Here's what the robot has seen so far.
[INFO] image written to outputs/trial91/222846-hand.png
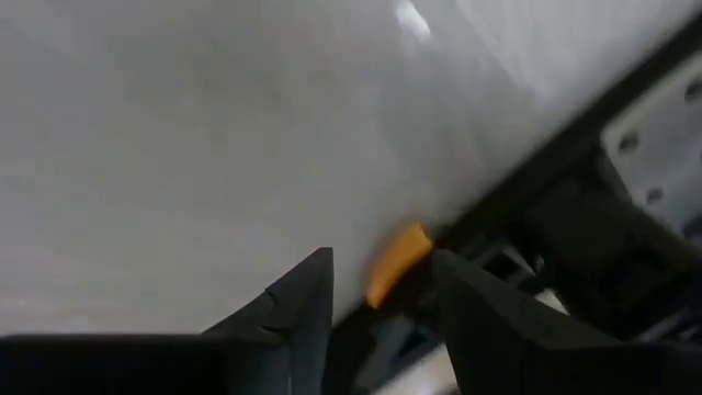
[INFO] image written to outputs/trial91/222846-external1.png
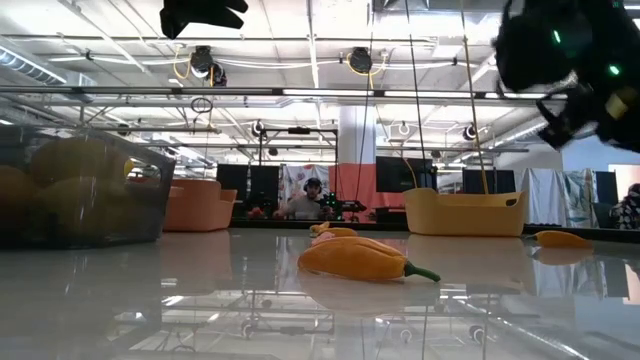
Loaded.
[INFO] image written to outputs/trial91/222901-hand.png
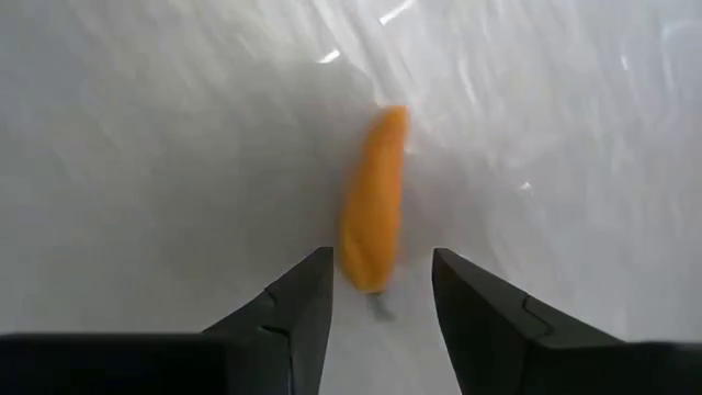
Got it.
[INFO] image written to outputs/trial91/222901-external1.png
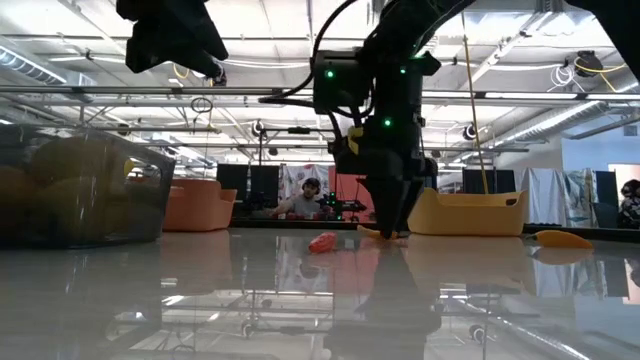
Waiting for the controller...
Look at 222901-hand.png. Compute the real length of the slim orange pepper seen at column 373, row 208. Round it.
The physical length of the slim orange pepper seen at column 373, row 208 comes to roughly 6cm.
